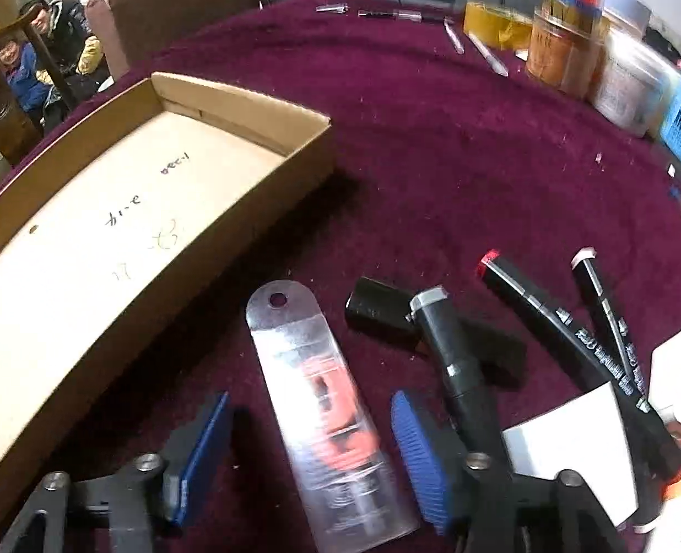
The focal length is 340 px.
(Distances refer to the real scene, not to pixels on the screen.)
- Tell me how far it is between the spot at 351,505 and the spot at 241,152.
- 194 millimetres
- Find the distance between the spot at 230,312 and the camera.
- 139 millimetres
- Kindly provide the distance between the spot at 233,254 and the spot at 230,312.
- 26 millimetres
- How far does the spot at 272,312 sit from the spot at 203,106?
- 172 millimetres
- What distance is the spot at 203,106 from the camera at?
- 205 millimetres
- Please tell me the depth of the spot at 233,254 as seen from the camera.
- 145 millimetres
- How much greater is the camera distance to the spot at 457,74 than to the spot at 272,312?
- 137 millimetres
